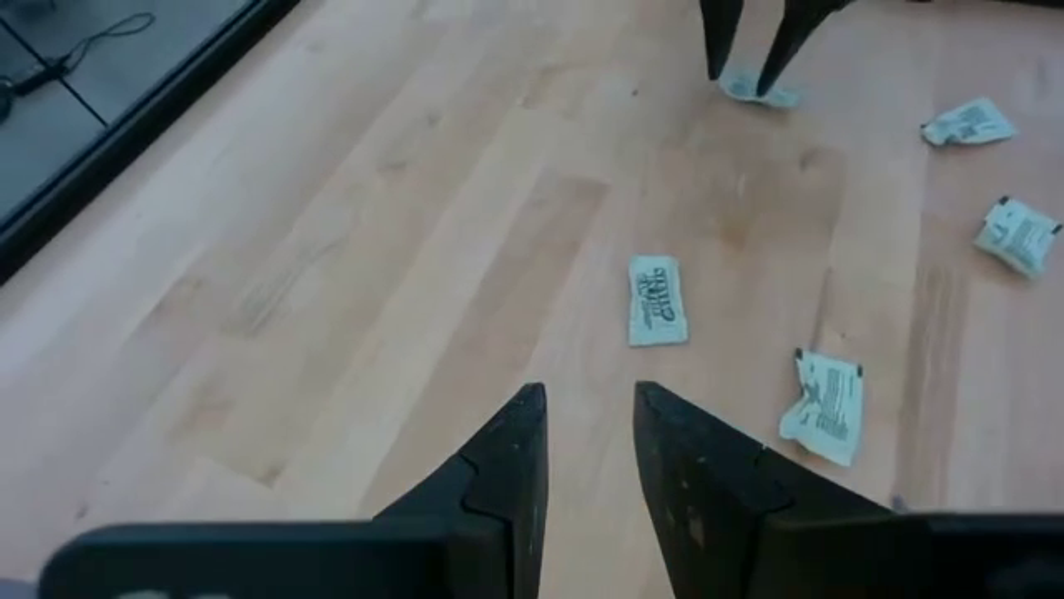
A grasp on the sachet requires a jaw opening of about 3.0 cm.
From the lens, the sachet is about 30.6 cm away.
